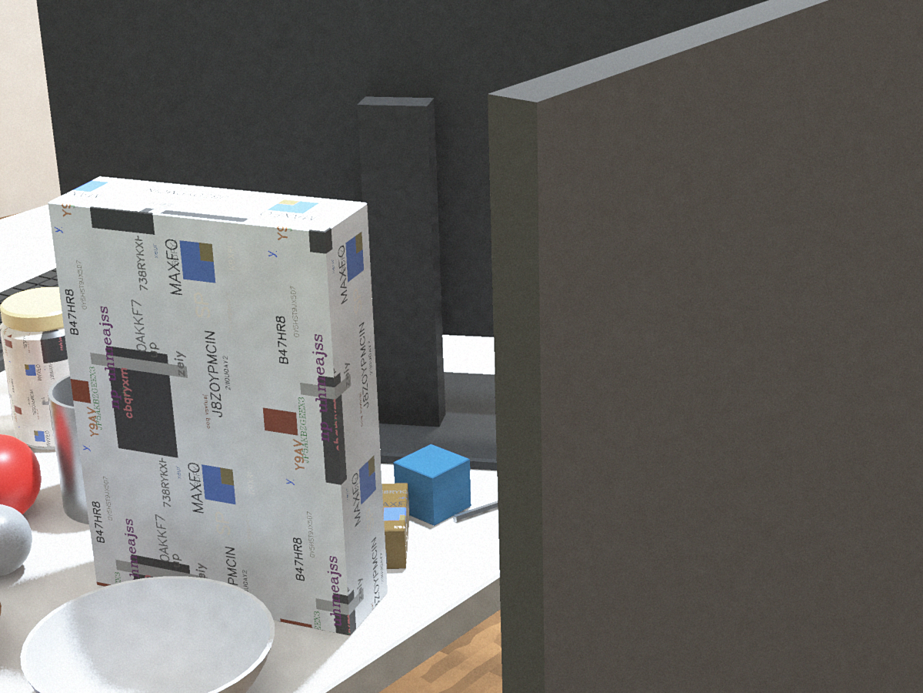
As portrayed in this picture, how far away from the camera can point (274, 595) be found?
44.66 inches

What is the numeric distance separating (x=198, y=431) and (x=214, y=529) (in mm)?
72

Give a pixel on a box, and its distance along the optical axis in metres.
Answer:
(226, 391), 1.087 metres

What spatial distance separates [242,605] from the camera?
108.3 cm

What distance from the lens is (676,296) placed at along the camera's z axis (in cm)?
63.3

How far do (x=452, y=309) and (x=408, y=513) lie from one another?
0.21m

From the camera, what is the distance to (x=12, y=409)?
1399 millimetres

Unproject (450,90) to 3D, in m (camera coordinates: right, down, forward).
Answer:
(-0.009, -0.198, 1.313)

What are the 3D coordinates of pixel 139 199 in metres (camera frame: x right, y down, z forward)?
(-0.206, -0.094, 1.086)

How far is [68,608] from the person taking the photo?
107.6cm

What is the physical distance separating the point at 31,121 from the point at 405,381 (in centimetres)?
290.5

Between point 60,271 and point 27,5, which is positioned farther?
point 27,5

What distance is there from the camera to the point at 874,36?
2.342ft

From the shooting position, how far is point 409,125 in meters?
1.30

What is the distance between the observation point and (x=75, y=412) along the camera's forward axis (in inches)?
44.98

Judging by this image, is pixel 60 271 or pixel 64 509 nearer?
pixel 60 271

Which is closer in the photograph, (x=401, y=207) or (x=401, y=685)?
(x=401, y=207)

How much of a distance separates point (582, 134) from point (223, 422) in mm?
582
